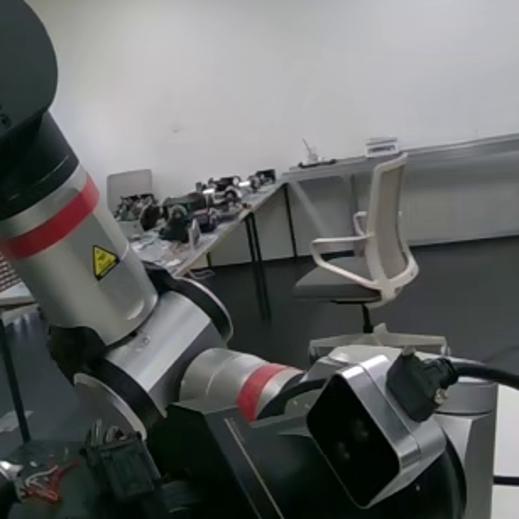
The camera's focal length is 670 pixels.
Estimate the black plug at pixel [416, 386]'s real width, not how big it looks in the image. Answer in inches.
0.8 inches
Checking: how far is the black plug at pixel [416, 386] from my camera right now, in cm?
22.5 centimetres
